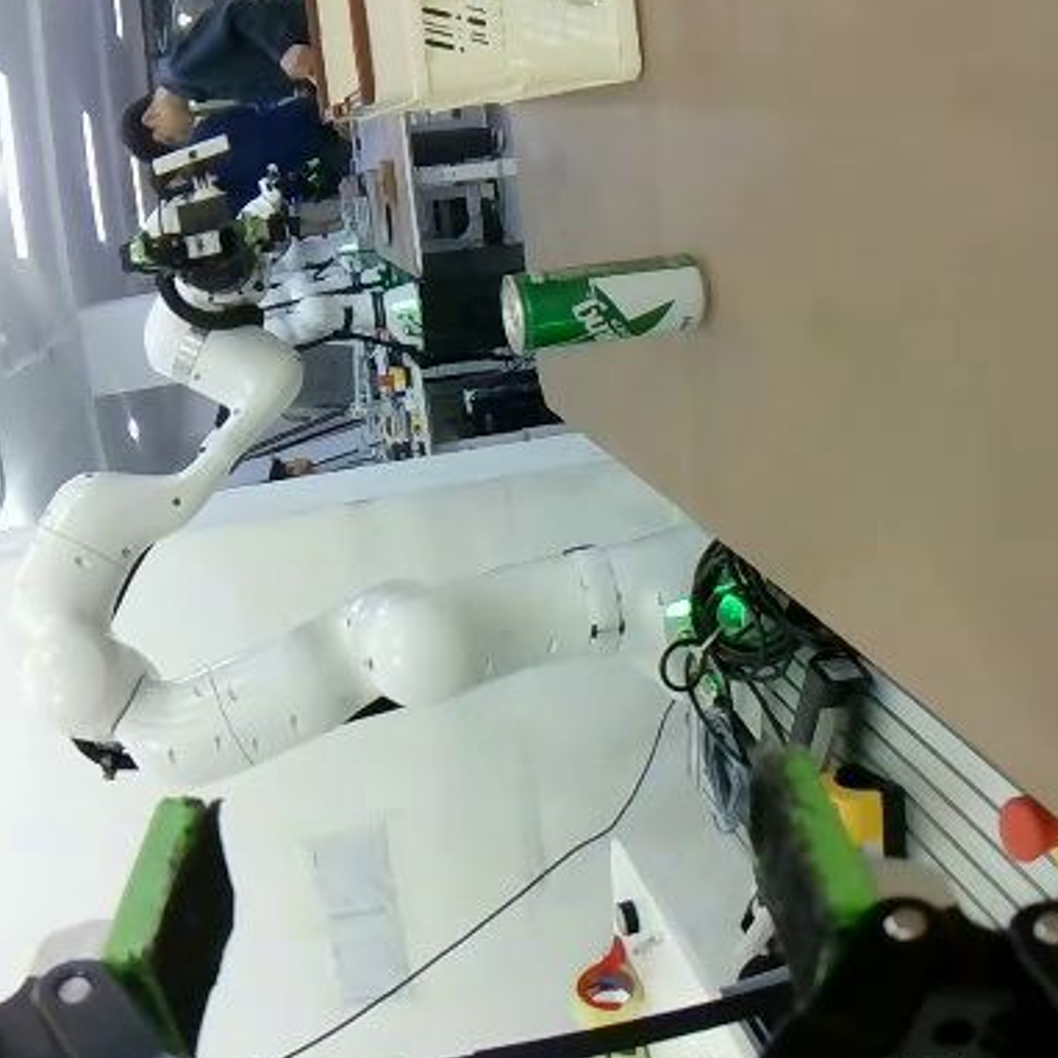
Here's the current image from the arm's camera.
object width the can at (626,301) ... 50 mm.
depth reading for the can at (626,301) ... 641 mm.
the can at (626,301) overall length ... 137 mm.
